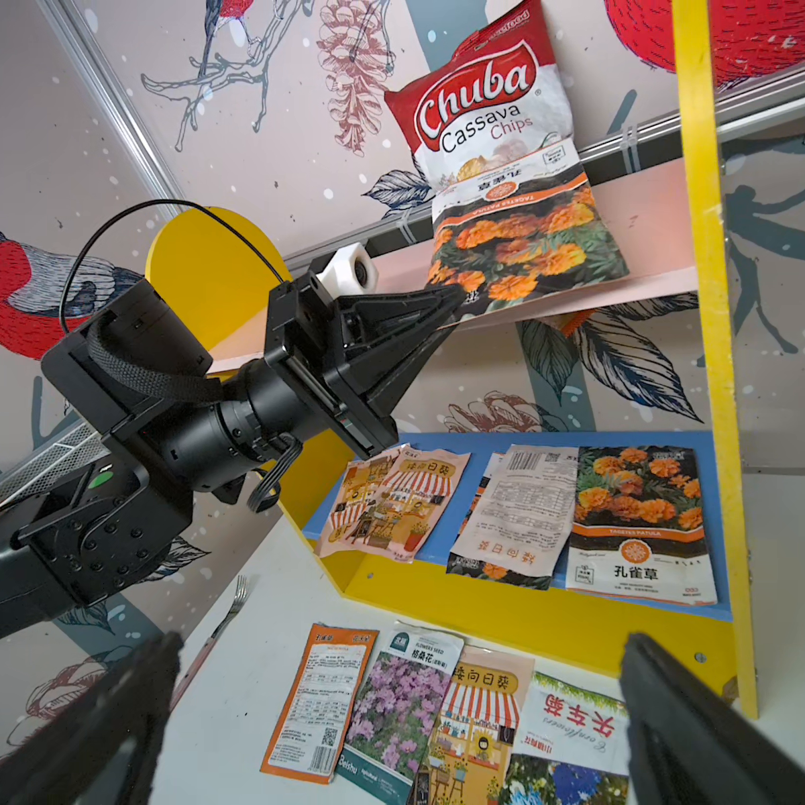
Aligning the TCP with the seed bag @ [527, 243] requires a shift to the right.
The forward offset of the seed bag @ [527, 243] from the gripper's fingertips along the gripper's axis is 23cm.
